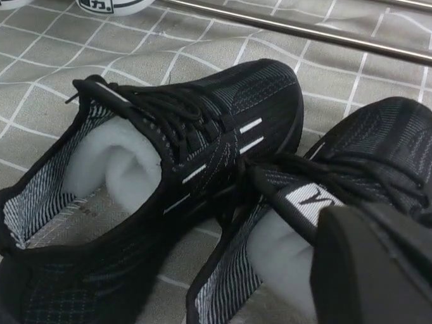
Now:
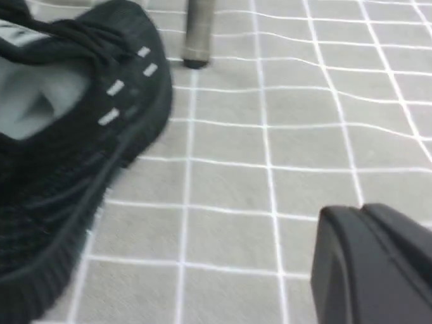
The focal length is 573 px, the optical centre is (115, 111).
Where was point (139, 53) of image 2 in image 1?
out of view
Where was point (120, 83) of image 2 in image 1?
hidden
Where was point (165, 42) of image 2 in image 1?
out of view
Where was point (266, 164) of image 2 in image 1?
out of view
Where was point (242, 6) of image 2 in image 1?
out of view
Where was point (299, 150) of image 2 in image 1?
out of view
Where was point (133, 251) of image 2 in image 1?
out of view
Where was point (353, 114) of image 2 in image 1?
out of view
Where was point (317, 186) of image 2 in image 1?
out of view
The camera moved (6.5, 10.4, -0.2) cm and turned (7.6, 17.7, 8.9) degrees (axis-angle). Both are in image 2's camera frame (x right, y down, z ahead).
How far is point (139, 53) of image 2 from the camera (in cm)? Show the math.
Same point in image 1: out of view, so can't triangulate
Depth by eye ≈ 33.4 cm
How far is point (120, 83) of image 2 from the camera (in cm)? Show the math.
Same point in image 1: hidden, so can't triangulate
Depth by eye ≈ 29.6 cm
